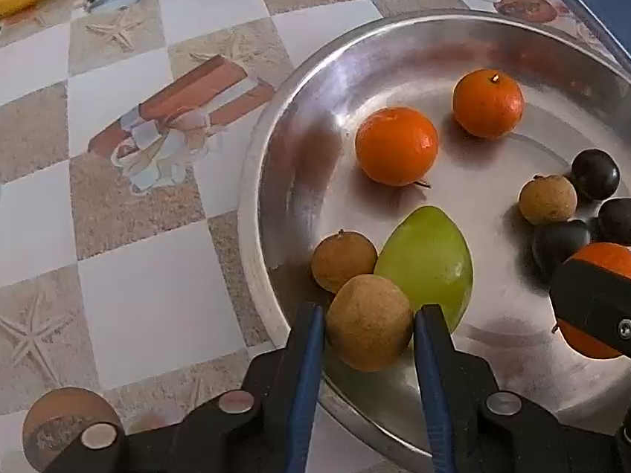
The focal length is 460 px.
- Could you estimate how far the green fruit at pixel <427, 264> is from the camera, in cm?
= 15.8
- Report the depth value at the steel tray at pixel <282, 134>. [cm]
= 18.9
- Jaw opening for the brown longan at pixel <369, 321>, in cm?
= 2.5
- Next, the distance between the brown longan at pixel <369, 321> and the steel tray at pixel <282, 134>. [cm]
= 9.9
